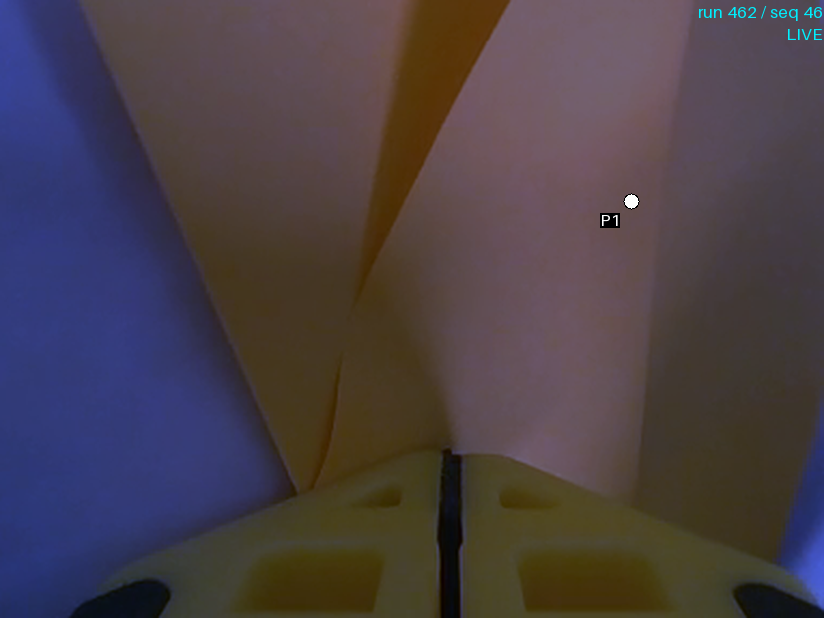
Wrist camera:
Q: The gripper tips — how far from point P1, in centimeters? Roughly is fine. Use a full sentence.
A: Distance from the claw tips to point P1 is estimated at 4 cm.
